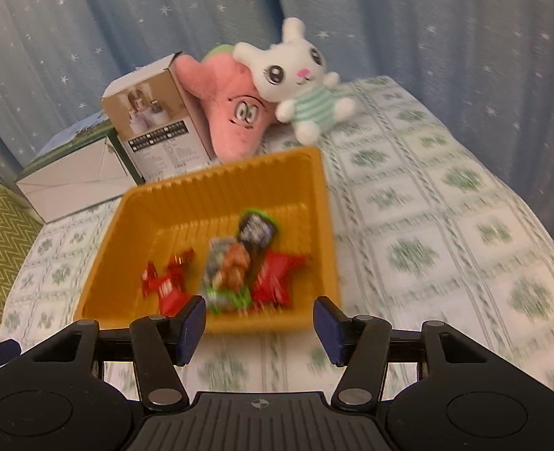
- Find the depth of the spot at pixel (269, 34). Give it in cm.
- 56.9 cm
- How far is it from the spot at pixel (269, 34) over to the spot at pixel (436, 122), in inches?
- 14.4 in
